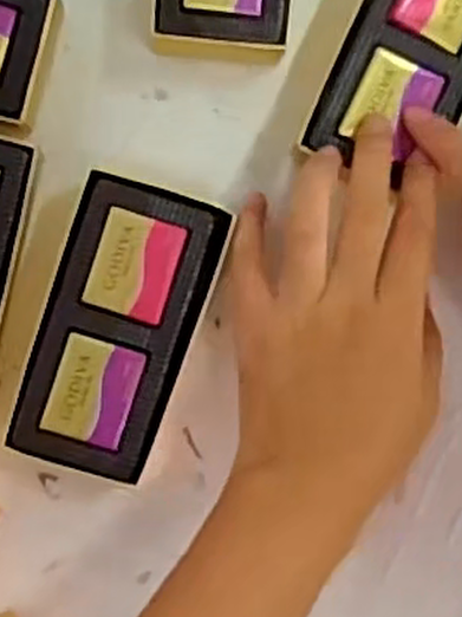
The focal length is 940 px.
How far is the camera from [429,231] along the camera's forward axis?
35.1cm

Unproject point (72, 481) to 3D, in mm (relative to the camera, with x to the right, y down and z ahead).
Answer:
(-66, 72, 399)

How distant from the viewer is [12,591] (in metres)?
0.399

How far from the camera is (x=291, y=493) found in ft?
1.086

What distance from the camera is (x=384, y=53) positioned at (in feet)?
1.217

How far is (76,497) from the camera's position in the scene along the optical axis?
39.9cm

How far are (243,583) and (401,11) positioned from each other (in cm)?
22.4

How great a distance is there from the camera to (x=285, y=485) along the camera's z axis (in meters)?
0.332

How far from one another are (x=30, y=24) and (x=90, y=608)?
9.38 inches

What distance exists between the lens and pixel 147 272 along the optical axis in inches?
14.34

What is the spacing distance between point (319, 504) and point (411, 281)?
87 millimetres

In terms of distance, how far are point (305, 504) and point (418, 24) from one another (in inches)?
7.52

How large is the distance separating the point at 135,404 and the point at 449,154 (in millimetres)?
155

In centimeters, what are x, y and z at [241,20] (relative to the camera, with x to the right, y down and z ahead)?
(0.4, -11.5, 36.7)

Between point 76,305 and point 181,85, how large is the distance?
106 millimetres

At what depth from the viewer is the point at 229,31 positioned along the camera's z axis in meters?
0.367

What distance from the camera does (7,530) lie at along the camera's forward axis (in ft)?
1.308

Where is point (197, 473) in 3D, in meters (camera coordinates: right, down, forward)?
(-0.014, 0.068, 0.395)
